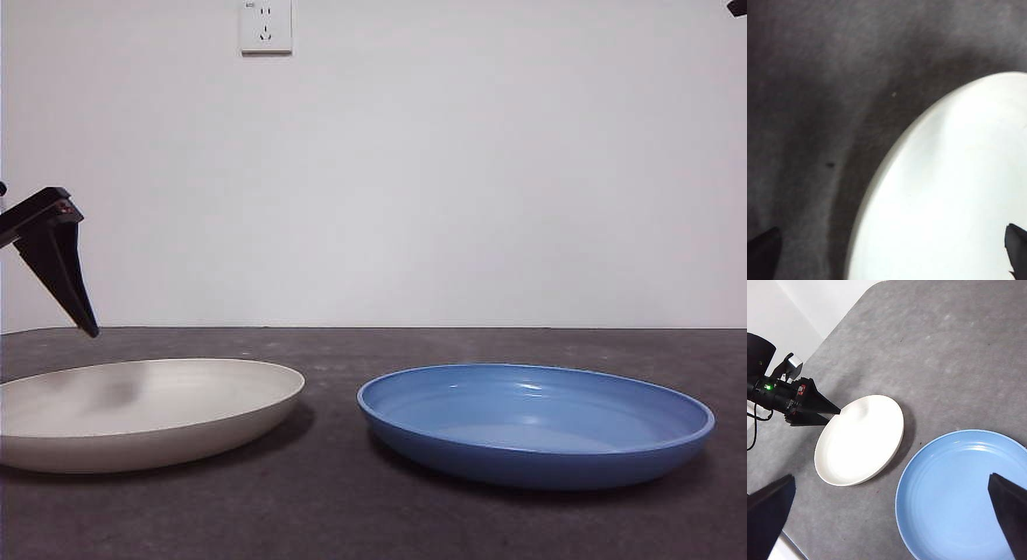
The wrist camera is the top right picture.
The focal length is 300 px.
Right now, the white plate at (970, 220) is 92 mm from the gripper tips.
